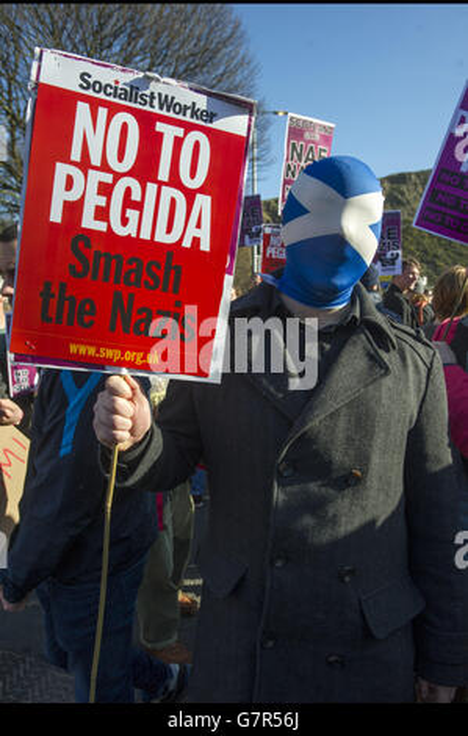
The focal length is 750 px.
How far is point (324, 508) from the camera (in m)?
1.44
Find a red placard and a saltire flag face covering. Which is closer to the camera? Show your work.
Red placard: pixel (129, 220), depth ≈ 128.2 cm
Saltire flag face covering: pixel (329, 230), depth ≈ 141.5 cm
Depths: 128.2 < 141.5
Closer to the camera: red placard
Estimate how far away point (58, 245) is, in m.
1.26
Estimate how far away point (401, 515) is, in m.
1.50
